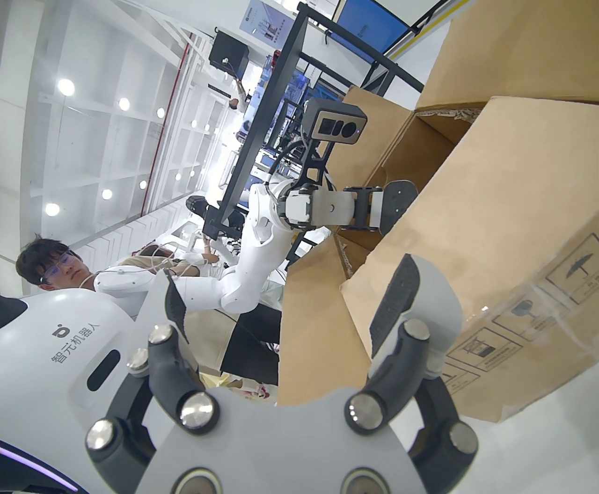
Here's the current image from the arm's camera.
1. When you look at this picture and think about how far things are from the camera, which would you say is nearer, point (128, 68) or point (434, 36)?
point (434, 36)
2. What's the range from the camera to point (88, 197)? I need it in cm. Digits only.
420
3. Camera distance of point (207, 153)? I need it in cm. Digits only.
590
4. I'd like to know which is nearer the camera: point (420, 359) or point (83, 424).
point (420, 359)
